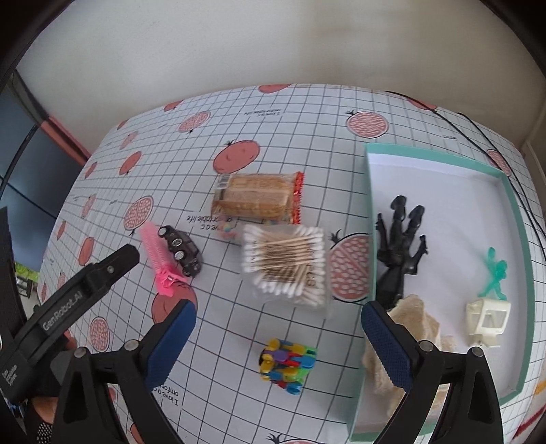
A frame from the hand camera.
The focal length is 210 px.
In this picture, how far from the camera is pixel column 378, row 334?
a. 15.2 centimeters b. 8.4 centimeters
b
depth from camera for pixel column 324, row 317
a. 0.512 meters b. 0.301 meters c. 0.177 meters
c
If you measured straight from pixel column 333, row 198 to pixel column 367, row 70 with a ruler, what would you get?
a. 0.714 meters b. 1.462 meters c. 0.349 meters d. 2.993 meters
c
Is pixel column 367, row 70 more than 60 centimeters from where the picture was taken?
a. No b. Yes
a
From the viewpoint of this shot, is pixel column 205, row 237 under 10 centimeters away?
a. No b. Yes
a
